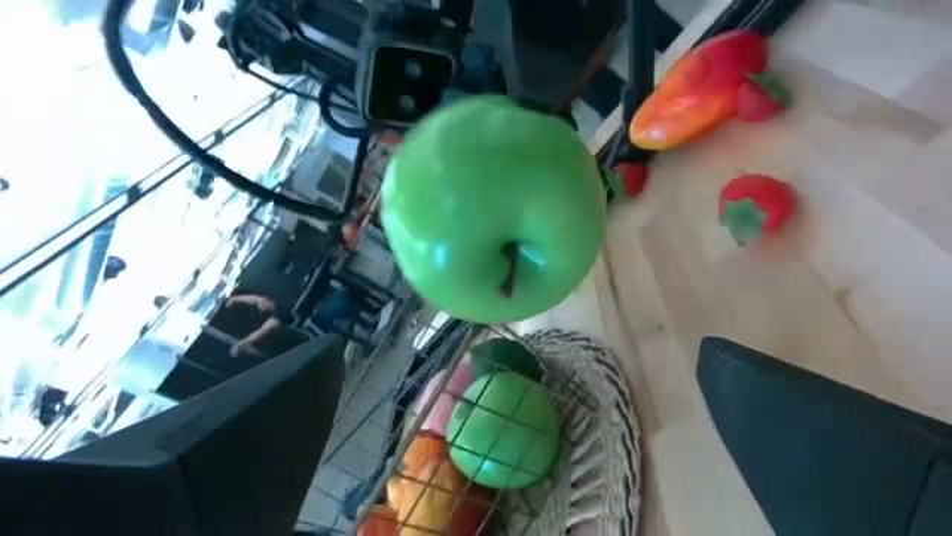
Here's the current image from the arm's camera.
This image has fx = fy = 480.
Need to know: does aligning with the small red strawberry seen at (754, 206) require a leftward move of the jaws? Reply YES or NO.
NO.

Question for the scene: gripper goes 100 millimetres ahead in its facing direction — is the small red strawberry seen at (754, 206) still beyond it? Reply YES or NO.
YES.

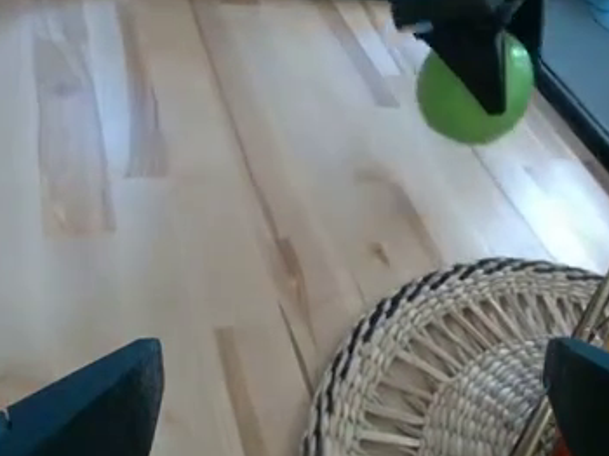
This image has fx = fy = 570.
Need to know: does aligning with the held apple seen at (474, 91) require a leftward move of the jaws? Reply YES or NO.
NO.

Question for the scene: gripper goes 700 millimetres ahead in its facing direction — is the held apple seen at (474, 91) still beyond it? Reply YES or NO.
NO.

